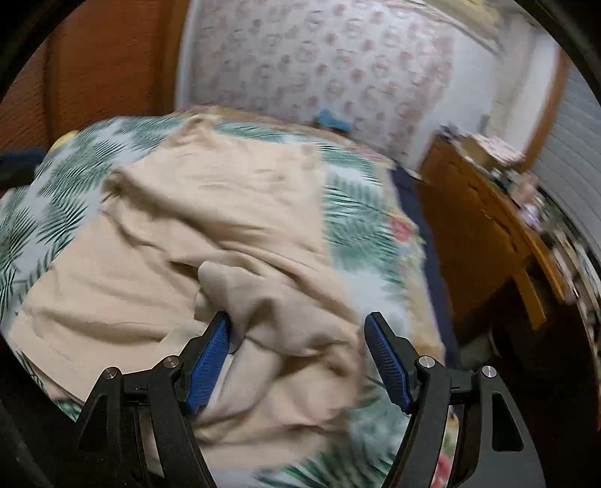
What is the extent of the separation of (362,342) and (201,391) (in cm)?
7.7

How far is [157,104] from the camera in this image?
101.8 cm

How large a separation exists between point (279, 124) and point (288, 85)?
81.4 cm

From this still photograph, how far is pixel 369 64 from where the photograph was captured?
1354 mm

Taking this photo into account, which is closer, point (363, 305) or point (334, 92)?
point (363, 305)

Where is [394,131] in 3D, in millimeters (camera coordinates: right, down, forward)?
(833, -1102, 1681)

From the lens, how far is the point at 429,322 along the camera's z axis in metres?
0.51

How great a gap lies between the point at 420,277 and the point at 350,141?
102.9 centimetres

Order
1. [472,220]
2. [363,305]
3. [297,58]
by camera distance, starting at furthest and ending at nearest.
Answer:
1. [297,58]
2. [472,220]
3. [363,305]

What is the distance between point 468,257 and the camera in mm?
1028

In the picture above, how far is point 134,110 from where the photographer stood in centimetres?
86.1

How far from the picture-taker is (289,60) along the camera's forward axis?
56.74 inches

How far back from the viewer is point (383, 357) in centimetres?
8.6

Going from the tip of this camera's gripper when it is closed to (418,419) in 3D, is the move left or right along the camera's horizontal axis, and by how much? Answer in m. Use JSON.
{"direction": "right", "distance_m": 0.033}

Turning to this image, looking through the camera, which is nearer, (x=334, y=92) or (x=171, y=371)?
(x=171, y=371)

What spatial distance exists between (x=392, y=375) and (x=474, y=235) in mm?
1331

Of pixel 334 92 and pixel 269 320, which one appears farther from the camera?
pixel 334 92

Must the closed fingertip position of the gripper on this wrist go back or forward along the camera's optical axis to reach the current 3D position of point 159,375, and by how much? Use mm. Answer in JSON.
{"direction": "back", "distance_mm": 65}

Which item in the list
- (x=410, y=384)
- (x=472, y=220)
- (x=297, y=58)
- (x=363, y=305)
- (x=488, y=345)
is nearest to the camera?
(x=410, y=384)

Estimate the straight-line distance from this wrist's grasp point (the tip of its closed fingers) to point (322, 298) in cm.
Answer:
2.2

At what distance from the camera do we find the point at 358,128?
1.75 m

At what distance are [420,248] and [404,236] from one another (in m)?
0.07

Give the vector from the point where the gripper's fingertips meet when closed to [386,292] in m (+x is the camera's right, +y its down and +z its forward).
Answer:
(0.071, -0.009, 0.051)

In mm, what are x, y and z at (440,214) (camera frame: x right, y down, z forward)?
(1002, -316, 1411)

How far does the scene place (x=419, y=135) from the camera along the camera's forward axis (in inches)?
64.93

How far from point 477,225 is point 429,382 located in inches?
52.92

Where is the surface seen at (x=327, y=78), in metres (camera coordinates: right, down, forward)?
(0.252, -1.505, 1.520)
